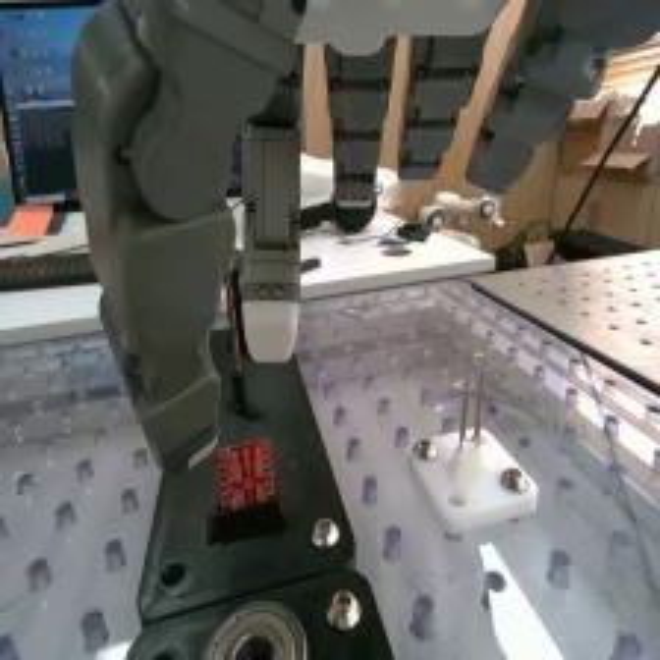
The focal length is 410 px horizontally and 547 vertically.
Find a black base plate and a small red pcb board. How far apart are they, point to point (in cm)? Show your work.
Black base plate: pixel (184, 537), depth ~ 13.6 cm
Small red pcb board: pixel (246, 472), depth ~ 13.9 cm
Offset in the image plane ~ 2.6 cm
Depth offset = 13.9 - 13.6 = 0.3 cm
Total distance = sqrt(offset in the image plane**2 + depth offset**2) = sqrt(2.6**2 + 0.3**2) = 2.6 cm
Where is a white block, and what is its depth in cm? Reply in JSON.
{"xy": [475, 484], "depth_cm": 15.1}
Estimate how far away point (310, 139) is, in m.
2.258
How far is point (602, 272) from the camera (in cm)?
38.4
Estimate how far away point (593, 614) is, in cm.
11.6
